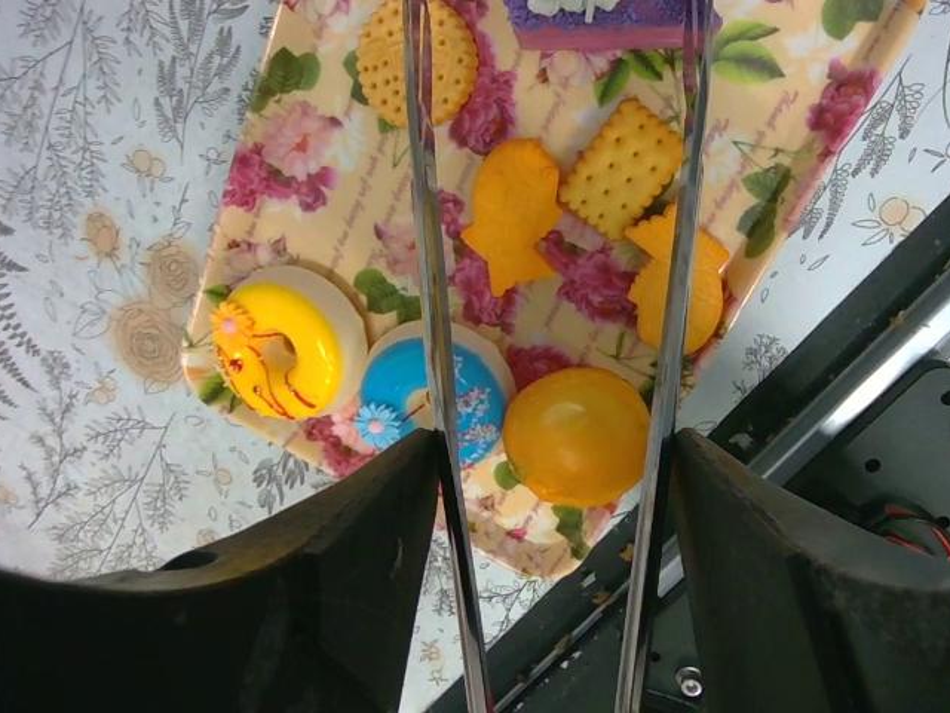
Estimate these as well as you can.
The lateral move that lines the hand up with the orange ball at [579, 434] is 10 millimeters right.
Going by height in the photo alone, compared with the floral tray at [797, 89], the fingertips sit lower.
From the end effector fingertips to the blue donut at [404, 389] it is 129 millimeters.
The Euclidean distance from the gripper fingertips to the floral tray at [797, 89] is 174 millimeters.
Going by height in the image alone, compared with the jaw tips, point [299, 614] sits lower.
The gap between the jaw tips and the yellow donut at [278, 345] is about 174 millimeters.
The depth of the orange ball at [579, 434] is 258 millimeters.
